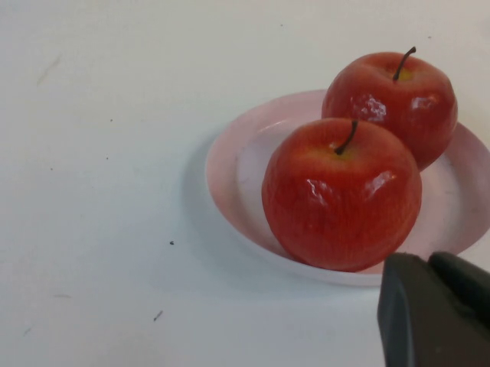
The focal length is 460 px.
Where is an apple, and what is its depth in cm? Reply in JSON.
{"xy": [342, 183], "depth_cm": 21.3}
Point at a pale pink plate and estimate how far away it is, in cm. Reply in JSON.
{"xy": [453, 221], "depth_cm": 28.8}
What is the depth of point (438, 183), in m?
0.314
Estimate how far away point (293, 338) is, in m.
0.236
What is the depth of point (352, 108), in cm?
27.0
